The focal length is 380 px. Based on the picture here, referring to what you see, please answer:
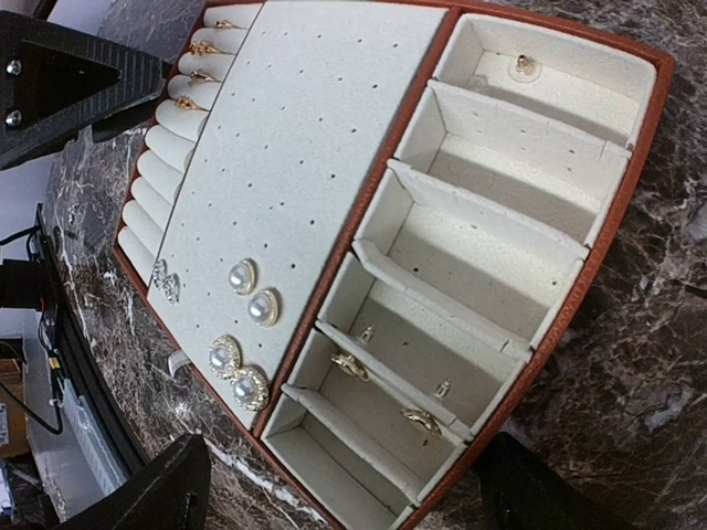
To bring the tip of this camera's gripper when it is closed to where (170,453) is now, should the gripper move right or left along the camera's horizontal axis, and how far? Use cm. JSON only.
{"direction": "left", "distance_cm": 4.3}

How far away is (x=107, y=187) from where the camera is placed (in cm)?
27.3

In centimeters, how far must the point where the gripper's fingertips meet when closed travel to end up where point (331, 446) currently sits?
2.6

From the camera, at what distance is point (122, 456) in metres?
0.24

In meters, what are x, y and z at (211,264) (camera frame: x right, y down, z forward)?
(-0.049, 0.000, 0.136)

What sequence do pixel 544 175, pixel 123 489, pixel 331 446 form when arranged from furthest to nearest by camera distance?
pixel 331 446, pixel 544 175, pixel 123 489

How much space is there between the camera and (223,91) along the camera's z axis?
0.466 feet

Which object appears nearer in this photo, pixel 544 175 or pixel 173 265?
pixel 544 175

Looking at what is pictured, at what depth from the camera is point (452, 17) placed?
8.6 centimetres

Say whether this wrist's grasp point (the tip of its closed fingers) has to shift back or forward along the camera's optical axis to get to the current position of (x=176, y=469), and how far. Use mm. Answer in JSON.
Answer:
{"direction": "back", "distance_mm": 18}

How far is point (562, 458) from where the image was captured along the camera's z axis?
0.274 ft

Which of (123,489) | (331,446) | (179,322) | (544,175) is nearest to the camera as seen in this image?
(123,489)

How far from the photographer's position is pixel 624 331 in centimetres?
7.8

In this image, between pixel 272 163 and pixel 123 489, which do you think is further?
pixel 272 163

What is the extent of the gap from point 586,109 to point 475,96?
32mm

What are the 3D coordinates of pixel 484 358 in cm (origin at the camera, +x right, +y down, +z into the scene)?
(3.7, 2.5, 9.4)

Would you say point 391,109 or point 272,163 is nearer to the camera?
point 391,109

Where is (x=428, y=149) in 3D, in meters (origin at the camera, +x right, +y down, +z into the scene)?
(0.024, -0.033, 0.102)

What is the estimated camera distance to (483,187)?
9.8 cm

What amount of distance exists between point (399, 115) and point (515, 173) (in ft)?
0.12

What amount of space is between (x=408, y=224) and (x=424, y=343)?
0.115 ft

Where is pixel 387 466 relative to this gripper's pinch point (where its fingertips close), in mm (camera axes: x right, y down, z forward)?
(12, 4, 1)

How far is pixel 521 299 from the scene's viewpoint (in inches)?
3.65

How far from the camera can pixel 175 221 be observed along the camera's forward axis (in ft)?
0.51

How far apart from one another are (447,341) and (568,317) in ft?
0.12

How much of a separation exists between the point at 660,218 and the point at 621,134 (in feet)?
0.08

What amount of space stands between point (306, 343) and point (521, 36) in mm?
106
